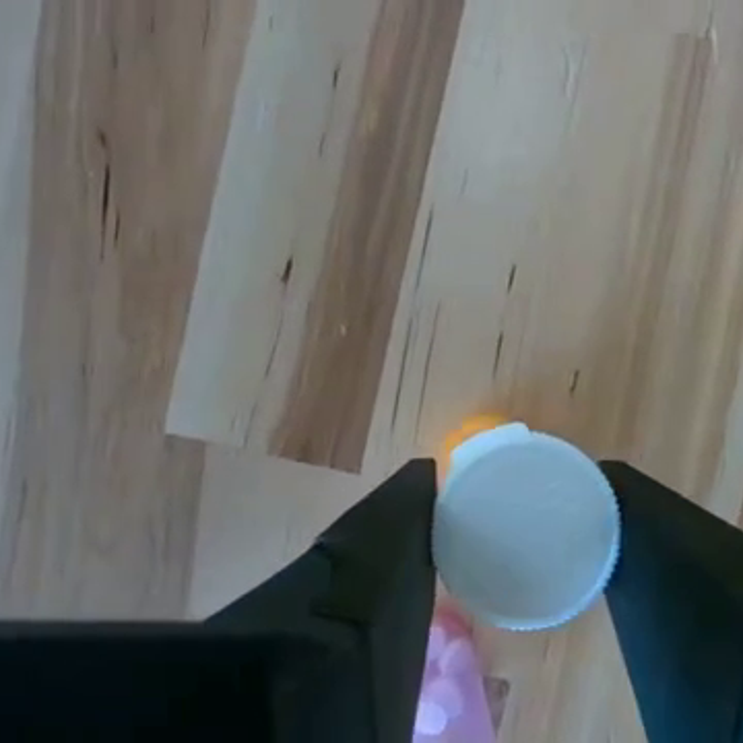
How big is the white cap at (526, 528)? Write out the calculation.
Physical size ≈ 2.6 cm
Endpoints: (511, 630), (541, 432)
Size in pixels = √((541 - 511)² + (630 - 432)²) = 200 px
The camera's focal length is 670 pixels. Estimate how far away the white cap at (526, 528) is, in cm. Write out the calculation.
Depth = focal length · physical size / size in pixels = 670 · 2.6 / 200 = 8.7 cm
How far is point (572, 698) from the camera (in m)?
0.16
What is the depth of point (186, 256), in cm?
14.9
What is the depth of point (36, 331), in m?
0.15
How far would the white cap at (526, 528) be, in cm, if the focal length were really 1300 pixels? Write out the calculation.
Depth = focal length · physical size / size in pixels = 1300 · 2.6 / 200 = 16.9 cm
